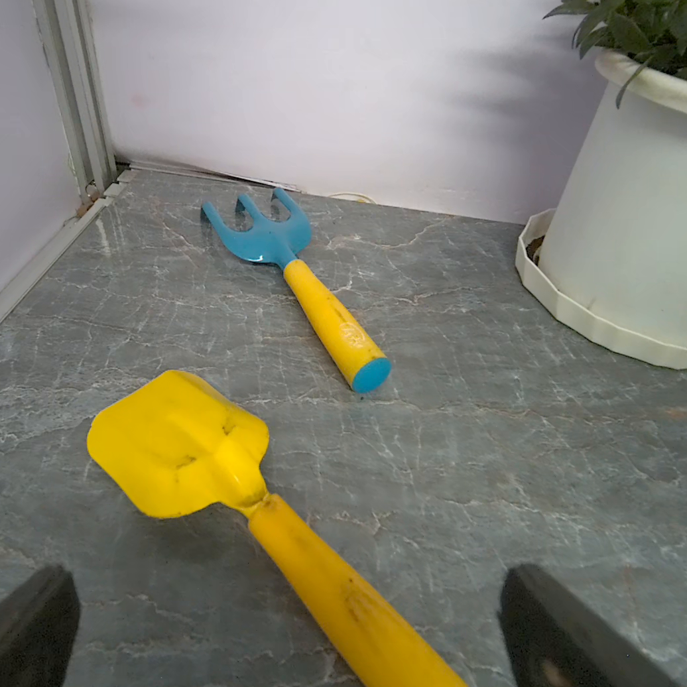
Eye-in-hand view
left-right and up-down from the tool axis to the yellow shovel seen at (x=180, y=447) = left 4 cm, down 4 cm
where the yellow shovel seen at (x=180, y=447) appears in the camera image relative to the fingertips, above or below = above
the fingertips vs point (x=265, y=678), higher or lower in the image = higher
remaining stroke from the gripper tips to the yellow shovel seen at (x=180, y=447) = 9 cm
